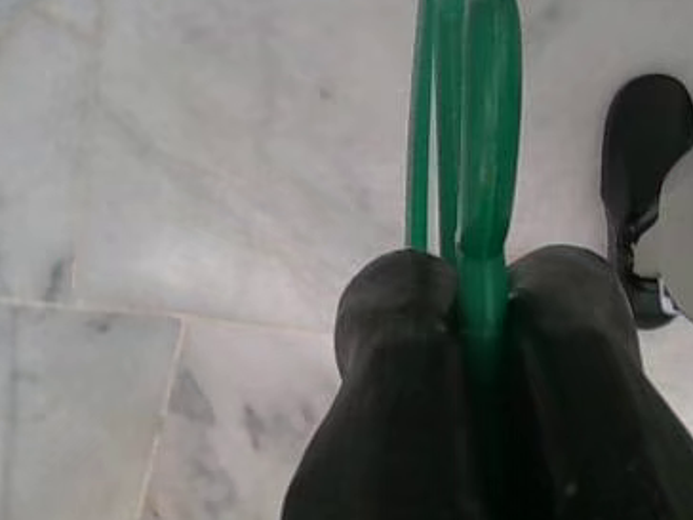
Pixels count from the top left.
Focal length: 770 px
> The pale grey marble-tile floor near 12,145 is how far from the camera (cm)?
About 67.8 cm.
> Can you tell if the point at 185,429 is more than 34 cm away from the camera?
Yes.
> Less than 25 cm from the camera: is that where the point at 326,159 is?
No.
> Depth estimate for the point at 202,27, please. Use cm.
About 63.6 cm.
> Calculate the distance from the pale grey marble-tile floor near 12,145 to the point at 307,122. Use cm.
About 25.7 cm.
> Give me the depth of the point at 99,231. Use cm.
About 67.4 cm.
